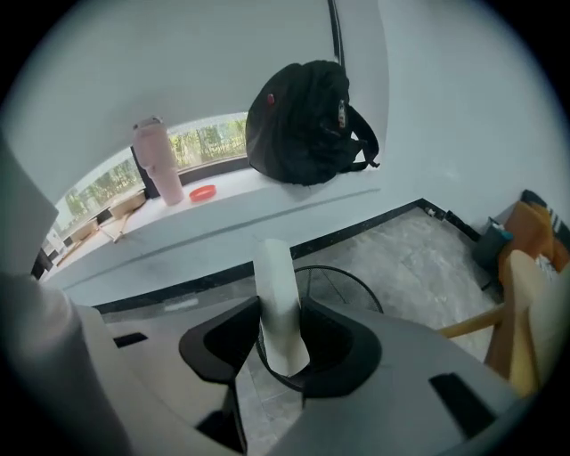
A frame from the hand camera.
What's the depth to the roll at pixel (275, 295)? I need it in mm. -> About 98 millimetres
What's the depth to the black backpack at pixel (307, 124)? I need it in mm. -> About 242 millimetres
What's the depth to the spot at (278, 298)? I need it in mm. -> About 97 millimetres
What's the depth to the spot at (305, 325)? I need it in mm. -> About 85 millimetres
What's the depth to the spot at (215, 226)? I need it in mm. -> About 369 millimetres
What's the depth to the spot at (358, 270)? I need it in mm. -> About 552 millimetres
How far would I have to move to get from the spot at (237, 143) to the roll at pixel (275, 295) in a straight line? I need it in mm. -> About 674 millimetres
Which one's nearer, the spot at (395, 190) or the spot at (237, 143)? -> The spot at (237, 143)
